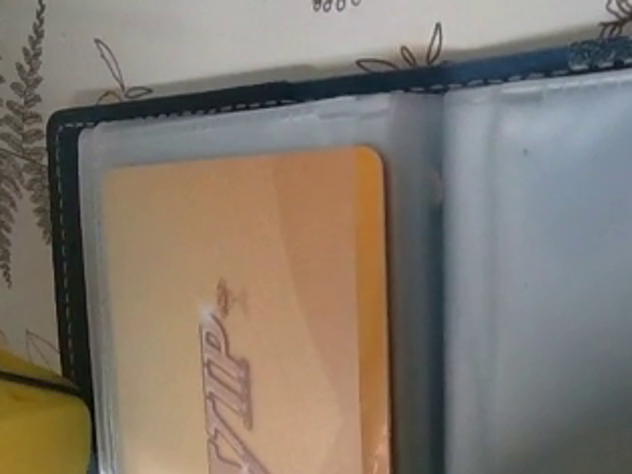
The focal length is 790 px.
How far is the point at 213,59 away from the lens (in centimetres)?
13.2

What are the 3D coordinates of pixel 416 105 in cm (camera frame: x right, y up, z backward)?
(1.3, 1.6, -10.0)

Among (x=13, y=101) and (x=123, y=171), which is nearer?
(x=123, y=171)

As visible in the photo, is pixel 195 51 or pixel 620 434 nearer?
pixel 620 434

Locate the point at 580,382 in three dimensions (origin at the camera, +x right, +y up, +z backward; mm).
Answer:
(31, -17, -91)

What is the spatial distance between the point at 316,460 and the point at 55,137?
0.286 feet

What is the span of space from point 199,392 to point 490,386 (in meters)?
0.046

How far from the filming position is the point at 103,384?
0.456 ft

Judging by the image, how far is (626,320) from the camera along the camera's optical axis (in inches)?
3.45

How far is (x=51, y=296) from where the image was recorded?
0.165 meters

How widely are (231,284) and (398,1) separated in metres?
0.045

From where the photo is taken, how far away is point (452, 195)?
0.100 metres

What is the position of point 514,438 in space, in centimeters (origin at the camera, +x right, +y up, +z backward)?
(2.5, -2.5, -9.6)

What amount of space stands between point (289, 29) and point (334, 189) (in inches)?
1.33

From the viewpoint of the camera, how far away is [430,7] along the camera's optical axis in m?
0.108

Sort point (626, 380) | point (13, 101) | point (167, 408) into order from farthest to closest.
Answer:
point (13, 101), point (167, 408), point (626, 380)

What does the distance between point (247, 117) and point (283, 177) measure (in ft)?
0.045

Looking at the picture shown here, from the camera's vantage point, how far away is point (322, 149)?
10.3 cm

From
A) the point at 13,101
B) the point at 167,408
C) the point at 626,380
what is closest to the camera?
the point at 626,380

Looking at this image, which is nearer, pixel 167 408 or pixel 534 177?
pixel 534 177

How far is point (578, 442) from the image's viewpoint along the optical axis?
0.298 ft

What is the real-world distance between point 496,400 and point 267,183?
0.137 ft

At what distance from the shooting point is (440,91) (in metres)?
0.105
